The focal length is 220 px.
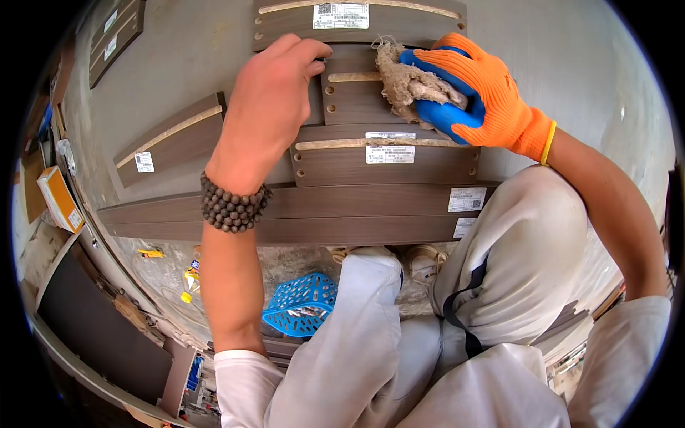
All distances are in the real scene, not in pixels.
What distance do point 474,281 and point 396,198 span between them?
5.99 inches

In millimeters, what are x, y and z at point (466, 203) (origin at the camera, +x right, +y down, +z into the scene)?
(173, -24, 294)

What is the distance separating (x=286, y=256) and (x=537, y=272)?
0.570m

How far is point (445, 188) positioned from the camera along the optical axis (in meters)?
0.284

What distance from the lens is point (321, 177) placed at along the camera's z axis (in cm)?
28.2

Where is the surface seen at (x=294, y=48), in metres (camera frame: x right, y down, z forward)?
(-0.045, -0.141, 0.136)

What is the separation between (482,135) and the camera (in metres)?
0.172

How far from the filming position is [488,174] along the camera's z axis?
0.865 feet

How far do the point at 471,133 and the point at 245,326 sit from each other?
34.5 centimetres

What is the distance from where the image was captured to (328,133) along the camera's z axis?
0.824 ft

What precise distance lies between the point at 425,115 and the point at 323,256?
47.6cm

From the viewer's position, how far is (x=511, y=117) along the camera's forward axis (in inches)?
6.06

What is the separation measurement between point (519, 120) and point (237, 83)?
275 mm

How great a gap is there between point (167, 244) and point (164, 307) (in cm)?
77.6

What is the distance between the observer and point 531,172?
0.565ft

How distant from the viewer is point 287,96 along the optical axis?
0.469ft

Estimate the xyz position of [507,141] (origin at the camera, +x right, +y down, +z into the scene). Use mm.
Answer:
(169, -84, 179)

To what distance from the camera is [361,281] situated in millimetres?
335
